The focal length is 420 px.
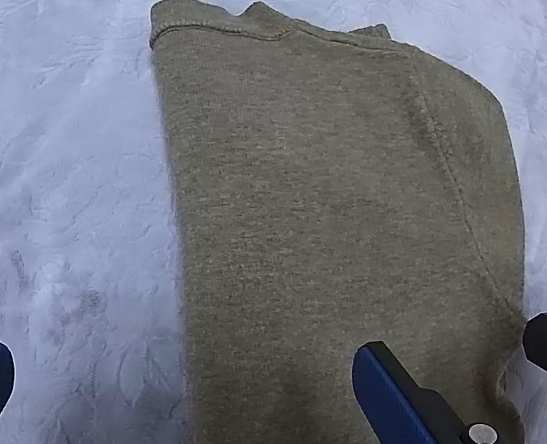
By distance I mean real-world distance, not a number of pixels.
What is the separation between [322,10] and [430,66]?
8.9 cm

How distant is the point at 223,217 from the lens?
0.190 meters

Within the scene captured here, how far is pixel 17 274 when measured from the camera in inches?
8.16

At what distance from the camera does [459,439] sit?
0.237 ft

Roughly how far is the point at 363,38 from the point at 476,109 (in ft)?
0.283

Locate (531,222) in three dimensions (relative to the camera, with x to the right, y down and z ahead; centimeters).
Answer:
(20.2, 0.0, 28.3)

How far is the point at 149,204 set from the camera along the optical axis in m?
0.228

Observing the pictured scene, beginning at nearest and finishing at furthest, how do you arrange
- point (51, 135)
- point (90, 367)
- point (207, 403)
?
point (207, 403), point (90, 367), point (51, 135)

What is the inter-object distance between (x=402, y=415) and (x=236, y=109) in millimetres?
164

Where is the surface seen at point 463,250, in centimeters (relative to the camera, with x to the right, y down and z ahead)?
(11.1, 1.6, 22.7)

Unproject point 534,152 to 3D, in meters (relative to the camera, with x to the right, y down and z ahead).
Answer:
(0.220, -0.056, 0.300)

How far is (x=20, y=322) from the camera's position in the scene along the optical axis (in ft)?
0.662

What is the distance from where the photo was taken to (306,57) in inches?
9.56

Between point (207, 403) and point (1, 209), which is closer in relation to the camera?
point (207, 403)

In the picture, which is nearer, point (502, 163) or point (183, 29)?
point (183, 29)

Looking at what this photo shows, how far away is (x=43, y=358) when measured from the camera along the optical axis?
0.654 ft

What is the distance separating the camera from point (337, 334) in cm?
19.4

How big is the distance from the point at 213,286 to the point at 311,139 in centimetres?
9.0

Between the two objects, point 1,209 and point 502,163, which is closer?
point 1,209

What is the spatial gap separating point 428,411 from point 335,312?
0.113 meters

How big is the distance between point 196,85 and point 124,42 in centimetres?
8.8

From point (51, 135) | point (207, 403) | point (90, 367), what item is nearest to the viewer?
point (207, 403)

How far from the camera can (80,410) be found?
0.648 ft
